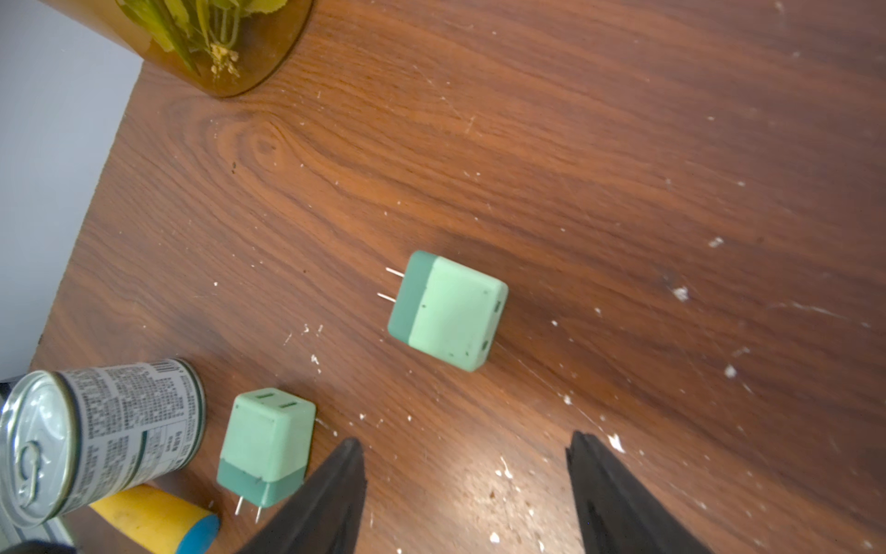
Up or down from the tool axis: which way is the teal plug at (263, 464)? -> It's down.
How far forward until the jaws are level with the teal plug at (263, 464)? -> 0.042 m or so.
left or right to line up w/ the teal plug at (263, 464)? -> Left, as far as I can tell.
